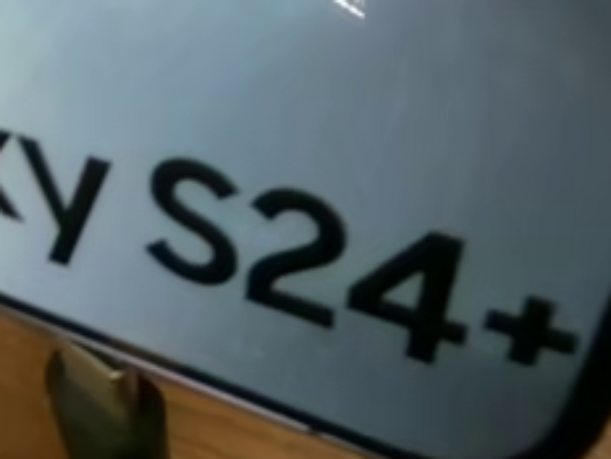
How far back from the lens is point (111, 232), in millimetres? 55 mm
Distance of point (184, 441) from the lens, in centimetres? 42.8 cm
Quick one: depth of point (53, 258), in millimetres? 58 mm
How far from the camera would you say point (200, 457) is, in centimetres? 42.2 cm
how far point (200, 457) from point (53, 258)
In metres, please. 0.383 m
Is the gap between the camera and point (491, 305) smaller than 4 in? yes
